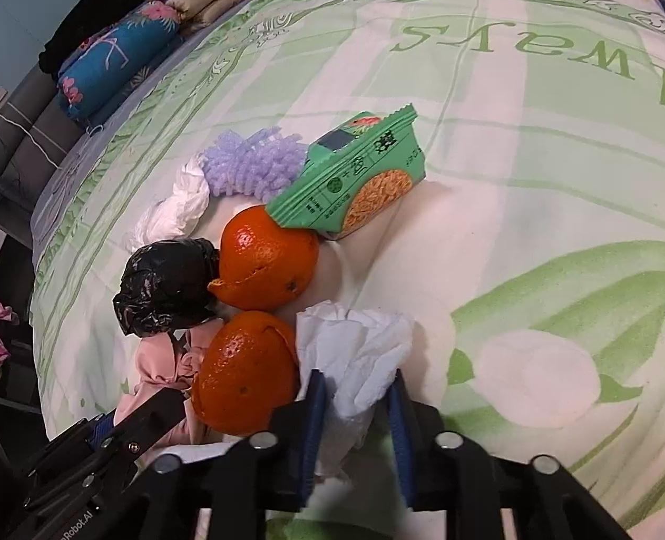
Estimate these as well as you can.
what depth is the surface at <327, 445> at 103 mm
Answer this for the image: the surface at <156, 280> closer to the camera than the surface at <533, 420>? No
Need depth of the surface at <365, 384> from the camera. 103 mm
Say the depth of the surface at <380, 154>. 137 mm
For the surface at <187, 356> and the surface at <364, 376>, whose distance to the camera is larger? The surface at <187, 356>
